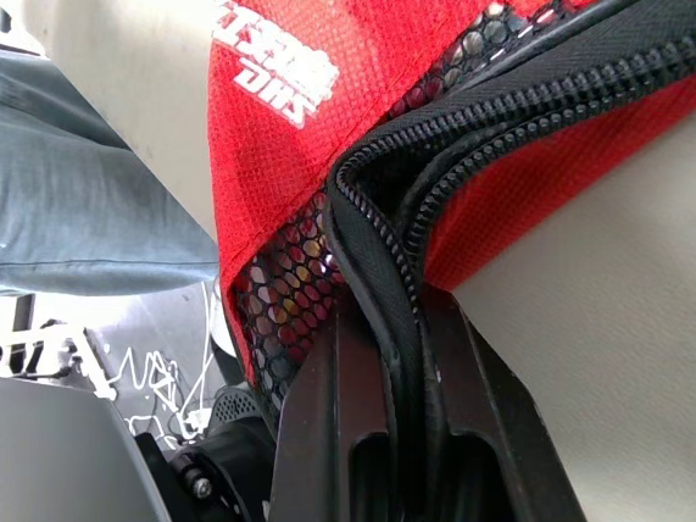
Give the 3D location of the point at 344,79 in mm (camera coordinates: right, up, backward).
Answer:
(-1, 37, -97)

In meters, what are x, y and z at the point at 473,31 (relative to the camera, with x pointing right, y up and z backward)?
(0.021, 0.039, -0.081)

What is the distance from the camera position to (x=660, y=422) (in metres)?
0.087

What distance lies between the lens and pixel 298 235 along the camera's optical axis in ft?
0.321

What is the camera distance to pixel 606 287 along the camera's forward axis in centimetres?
8.8

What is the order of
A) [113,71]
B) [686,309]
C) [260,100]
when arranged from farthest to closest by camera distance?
[113,71] → [260,100] → [686,309]

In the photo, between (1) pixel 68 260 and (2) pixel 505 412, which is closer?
(2) pixel 505 412

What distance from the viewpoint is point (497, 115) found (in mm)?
71

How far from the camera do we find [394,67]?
8.9 cm

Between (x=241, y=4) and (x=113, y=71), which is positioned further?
(x=113, y=71)

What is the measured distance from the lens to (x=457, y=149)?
0.075 metres

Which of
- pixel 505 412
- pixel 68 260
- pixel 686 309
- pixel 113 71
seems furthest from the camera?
pixel 68 260

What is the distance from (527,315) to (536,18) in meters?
0.054

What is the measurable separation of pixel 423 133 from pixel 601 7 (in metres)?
0.029

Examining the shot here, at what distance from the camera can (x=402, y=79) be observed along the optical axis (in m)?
0.088

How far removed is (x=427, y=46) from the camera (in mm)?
84

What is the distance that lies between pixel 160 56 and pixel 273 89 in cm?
12.7

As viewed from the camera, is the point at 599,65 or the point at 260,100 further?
the point at 260,100

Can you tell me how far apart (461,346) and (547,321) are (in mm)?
36

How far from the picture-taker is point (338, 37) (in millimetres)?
98

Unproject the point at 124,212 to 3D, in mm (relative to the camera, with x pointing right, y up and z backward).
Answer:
(-250, 54, -528)

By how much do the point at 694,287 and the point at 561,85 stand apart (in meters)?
0.043

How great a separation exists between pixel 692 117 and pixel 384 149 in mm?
48
